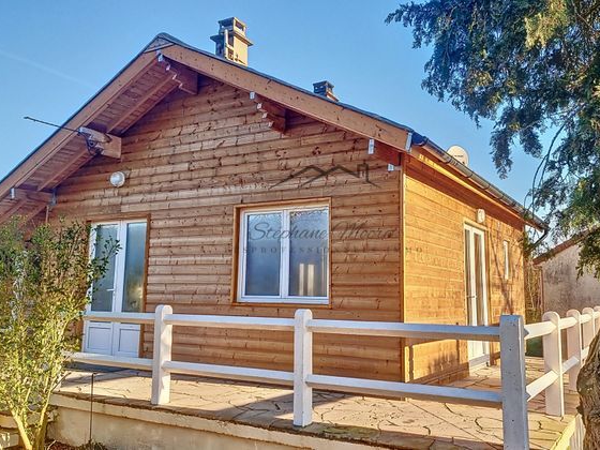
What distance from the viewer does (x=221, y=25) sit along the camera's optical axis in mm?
8473

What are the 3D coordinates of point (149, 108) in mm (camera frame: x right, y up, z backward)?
(-2299, 1781, -7714)

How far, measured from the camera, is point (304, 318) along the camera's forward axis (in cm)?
410

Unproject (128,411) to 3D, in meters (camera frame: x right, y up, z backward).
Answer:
(-1.63, -1.77, -4.78)

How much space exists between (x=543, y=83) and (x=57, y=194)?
7569mm

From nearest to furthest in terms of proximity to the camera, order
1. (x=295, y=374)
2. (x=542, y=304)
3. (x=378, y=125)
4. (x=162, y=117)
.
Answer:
(x=295, y=374) → (x=378, y=125) → (x=162, y=117) → (x=542, y=304)

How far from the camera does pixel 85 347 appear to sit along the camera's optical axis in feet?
26.5

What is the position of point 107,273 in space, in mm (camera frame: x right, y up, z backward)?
(-2992, -762, -7887)

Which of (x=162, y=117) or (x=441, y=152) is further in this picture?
(x=162, y=117)

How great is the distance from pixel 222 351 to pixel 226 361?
143 mm

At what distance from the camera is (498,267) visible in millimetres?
8806

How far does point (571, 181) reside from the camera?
4691 millimetres

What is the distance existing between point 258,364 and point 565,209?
3.90 m

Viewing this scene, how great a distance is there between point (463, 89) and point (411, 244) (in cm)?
207

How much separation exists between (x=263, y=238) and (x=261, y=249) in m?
0.14

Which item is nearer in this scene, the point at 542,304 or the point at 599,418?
the point at 599,418

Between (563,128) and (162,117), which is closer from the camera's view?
(563,128)

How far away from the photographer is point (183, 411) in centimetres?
449

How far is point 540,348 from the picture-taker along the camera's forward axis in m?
12.8

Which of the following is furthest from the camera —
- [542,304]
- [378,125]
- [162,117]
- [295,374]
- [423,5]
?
[542,304]

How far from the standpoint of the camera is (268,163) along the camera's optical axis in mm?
6499

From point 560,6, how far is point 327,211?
318 cm

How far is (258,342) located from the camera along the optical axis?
6.23 m
